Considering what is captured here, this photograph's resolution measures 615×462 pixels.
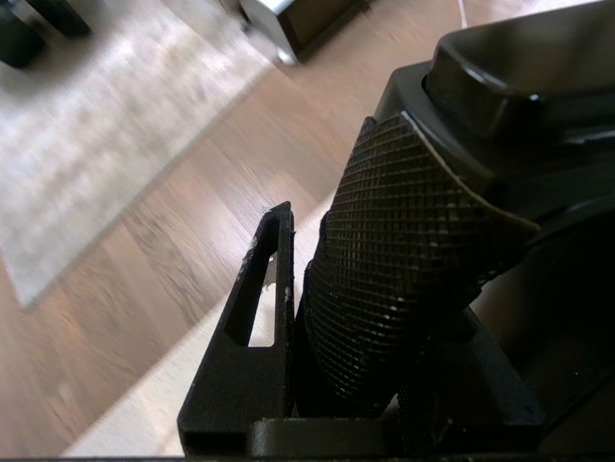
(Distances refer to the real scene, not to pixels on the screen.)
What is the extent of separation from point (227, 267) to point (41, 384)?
0.918 meters

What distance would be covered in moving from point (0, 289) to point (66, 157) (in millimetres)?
700

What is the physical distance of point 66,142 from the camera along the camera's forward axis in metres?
2.096

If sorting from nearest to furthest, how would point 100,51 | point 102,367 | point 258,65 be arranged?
point 102,367
point 258,65
point 100,51

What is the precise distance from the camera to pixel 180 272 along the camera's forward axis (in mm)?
1597

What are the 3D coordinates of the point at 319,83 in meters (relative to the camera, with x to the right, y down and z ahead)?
(0.048, -0.593, 1.679)

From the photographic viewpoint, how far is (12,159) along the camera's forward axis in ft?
7.205

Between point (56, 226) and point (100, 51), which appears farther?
point (100, 51)

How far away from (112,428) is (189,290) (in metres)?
1.111

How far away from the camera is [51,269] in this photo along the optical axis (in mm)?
1821

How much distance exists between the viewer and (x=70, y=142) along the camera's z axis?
6.838ft

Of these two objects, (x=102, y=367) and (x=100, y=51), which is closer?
(x=102, y=367)

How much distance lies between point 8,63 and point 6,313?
147.9 centimetres

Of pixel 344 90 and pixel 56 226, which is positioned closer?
pixel 344 90

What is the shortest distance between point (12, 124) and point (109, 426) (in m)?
2.487

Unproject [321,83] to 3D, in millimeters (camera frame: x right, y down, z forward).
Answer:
(53, -592, 1676)

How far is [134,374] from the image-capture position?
1501 millimetres

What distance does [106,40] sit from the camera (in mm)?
2297

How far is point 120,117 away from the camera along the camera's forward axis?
2029 millimetres

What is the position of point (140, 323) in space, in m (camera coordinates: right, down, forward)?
(-0.645, 0.355, 1.575)

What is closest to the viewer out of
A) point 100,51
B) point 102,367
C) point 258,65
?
point 102,367

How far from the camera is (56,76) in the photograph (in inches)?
91.76

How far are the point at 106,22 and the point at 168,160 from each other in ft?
3.847
